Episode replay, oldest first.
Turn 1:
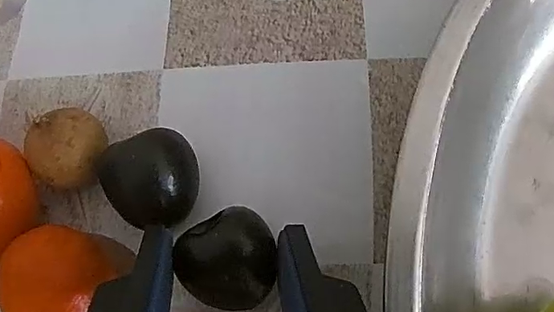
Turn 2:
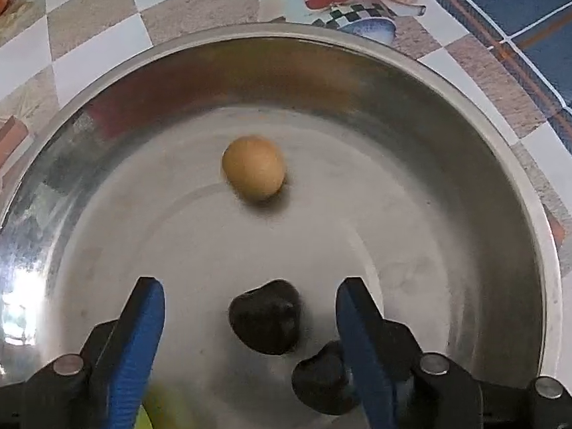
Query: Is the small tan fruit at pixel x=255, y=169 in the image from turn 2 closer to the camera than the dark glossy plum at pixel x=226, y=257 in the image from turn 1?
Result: no
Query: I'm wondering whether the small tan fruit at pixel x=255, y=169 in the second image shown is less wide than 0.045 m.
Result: yes
